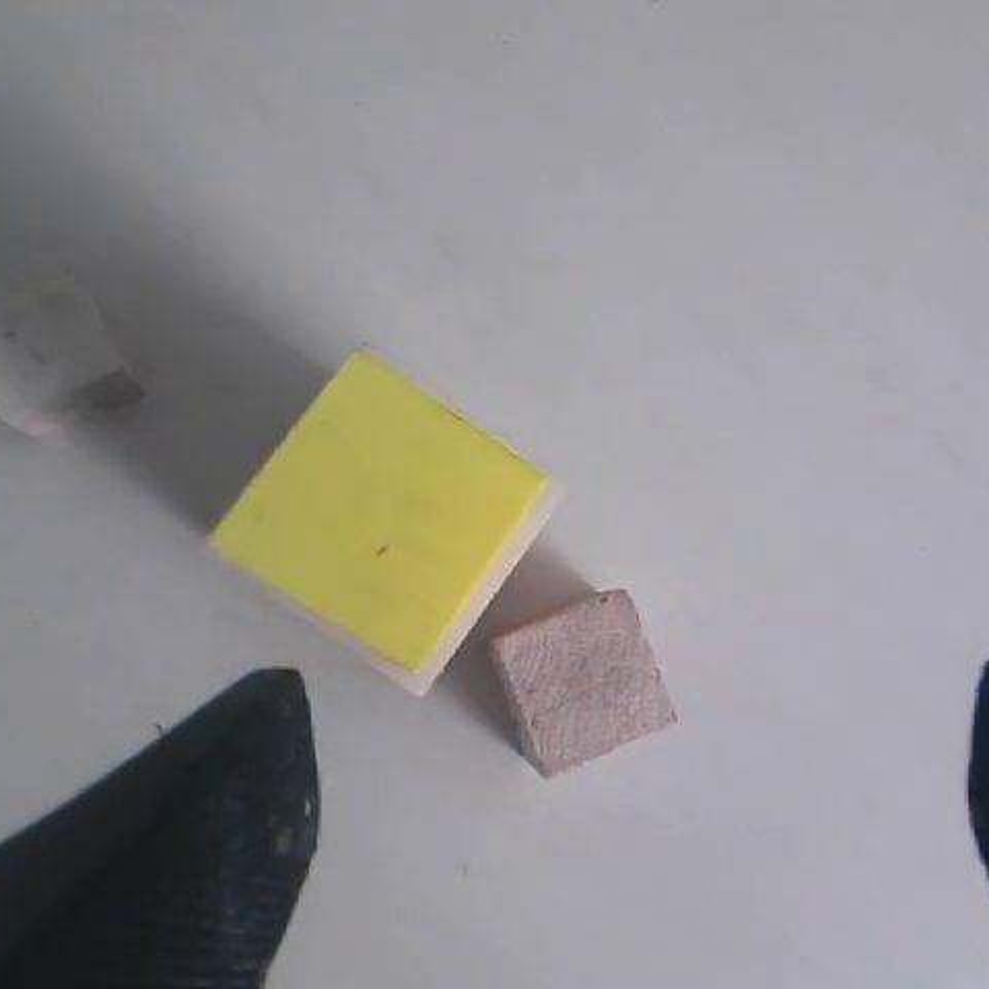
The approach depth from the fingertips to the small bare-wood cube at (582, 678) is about 0.196 metres.
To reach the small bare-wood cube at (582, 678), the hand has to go left.
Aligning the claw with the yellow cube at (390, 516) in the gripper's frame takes 0.060 metres to the left and 0.029 metres down.
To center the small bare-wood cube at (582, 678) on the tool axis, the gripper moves 0.016 metres to the left and 0.118 metres down.
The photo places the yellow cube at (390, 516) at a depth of 0.253 metres.
